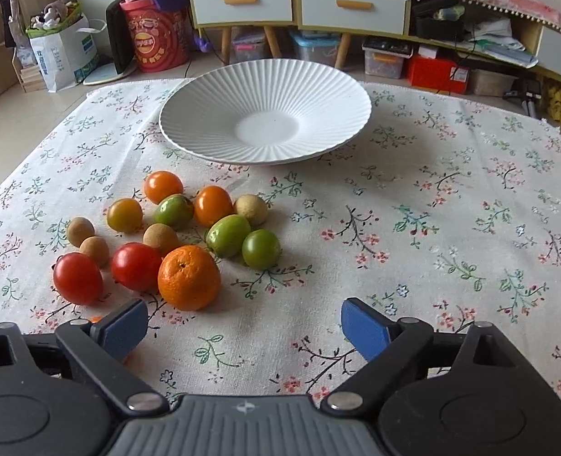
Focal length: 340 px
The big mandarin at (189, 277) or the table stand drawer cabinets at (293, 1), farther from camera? The table stand drawer cabinets.
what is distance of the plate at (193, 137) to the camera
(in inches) Roughly 11.8 inches.
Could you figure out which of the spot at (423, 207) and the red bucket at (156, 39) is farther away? The red bucket at (156, 39).
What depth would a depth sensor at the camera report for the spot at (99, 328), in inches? Roughly 3.6 inches.
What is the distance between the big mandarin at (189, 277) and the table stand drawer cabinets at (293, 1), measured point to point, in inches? Roughly 43.7 inches.
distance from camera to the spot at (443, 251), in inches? Roughly 9.6 inches.
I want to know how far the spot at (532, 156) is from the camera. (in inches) Roughly 12.7 inches.
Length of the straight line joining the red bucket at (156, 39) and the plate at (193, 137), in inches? Roughly 46.2 inches.
